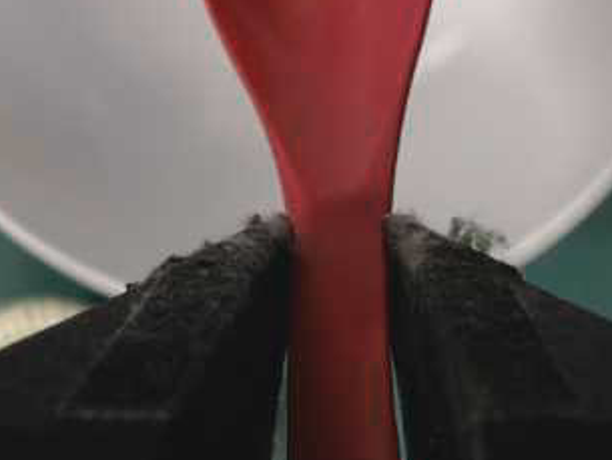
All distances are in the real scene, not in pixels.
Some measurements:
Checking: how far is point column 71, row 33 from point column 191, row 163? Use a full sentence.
Between point column 71, row 33 and point column 191, row 163, the distance is 1.4 inches.

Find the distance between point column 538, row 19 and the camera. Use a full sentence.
Seen from the camera, point column 538, row 19 lies at a depth of 9.7 inches.

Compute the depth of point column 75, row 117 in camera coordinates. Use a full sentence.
As far as I can tell, point column 75, row 117 is 10.3 inches from the camera.

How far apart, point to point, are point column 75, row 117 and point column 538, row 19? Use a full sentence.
A string stretched from point column 75, row 117 to point column 538, row 19 would measure 3.7 inches.

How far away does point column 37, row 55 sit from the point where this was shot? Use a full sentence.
Point column 37, row 55 appears at a camera distance of 10.3 inches.

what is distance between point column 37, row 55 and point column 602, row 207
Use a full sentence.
A straight line from point column 37, row 55 to point column 602, row 207 would be 5.0 inches long.

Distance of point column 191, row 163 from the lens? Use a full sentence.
Point column 191, row 163 lies at roughly 10.5 inches from the camera.

